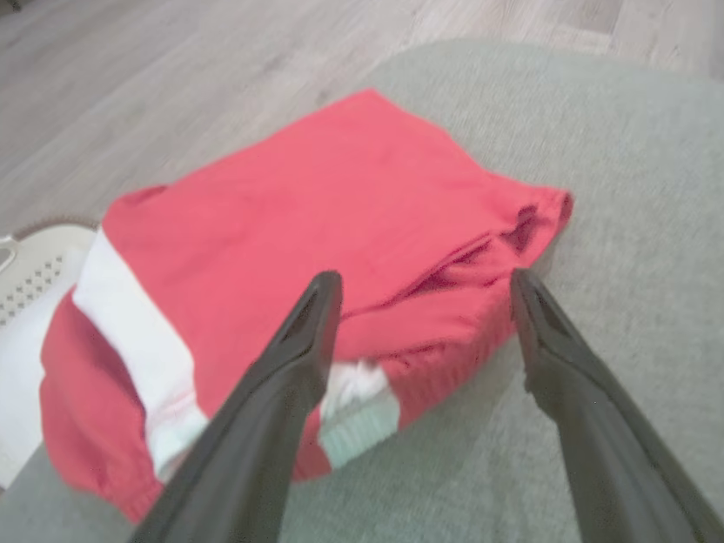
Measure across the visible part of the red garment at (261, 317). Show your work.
Real size ≈ 20.4 cm
Edge pixels: (40, 414), (557, 189)
Size in pixels = √((557 − 40)² + (414 − 189)²) = 564 px
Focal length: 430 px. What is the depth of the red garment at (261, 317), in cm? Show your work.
Depth = focal length × real size ÷ size in pixels = 430 × 20.4 ÷ 564 = 15.6 cm
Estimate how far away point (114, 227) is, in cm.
16.0
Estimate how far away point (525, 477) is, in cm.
13.1
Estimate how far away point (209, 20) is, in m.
1.036
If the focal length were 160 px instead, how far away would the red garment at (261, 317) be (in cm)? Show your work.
Depth = focal length × real size ÷ size in pixels = 160 × 20.4 ÷ 564 = 5.8 cm
